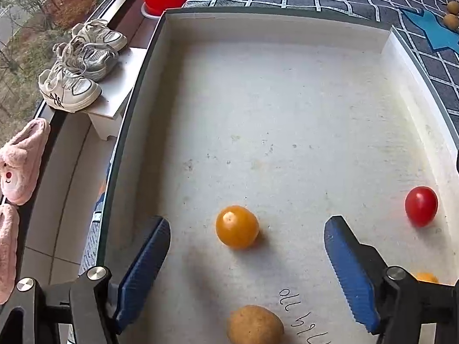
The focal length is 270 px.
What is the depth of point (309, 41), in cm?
22.4
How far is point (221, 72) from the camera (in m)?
0.199
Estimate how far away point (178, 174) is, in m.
0.153
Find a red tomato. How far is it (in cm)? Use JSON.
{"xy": [420, 202], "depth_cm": 12.9}
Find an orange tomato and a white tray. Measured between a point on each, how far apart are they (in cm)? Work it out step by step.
Orange tomato: pixel (235, 224), depth ≈ 12.1 cm
White tray: pixel (303, 120), depth ≈ 17.7 cm
Difference across the image ≈ 6.9 cm
Depth difference = 17.7 - 12.1 = 5.6 cm
Total distance = √(difference across the image² + depth difference²) = √(6.9² + 5.6²) = 8.9 cm
